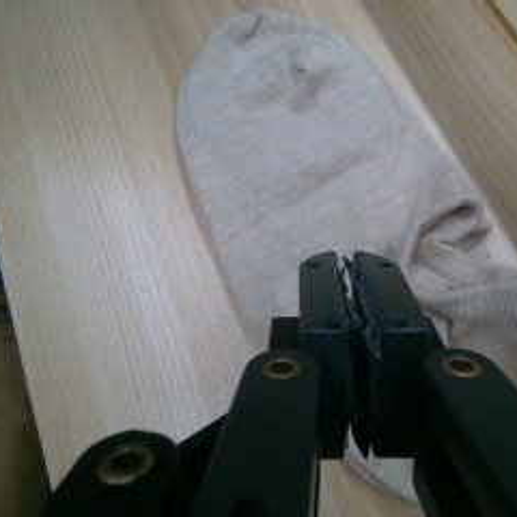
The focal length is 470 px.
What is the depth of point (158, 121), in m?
0.185
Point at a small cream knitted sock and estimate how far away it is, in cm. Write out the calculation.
Position in the image: (324, 175)
Edges: (238, 304), (456, 161)
Apparent size = sqrt((456 - 238)**2 + (304 - 161)**2) = 261 px
Real size ~ 9.3 cm
Depth = focal length * real size / apparent size = 470 * 9.3 / 261 = 16.7 cm
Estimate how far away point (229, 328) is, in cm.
15.8
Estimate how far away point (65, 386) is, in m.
0.157
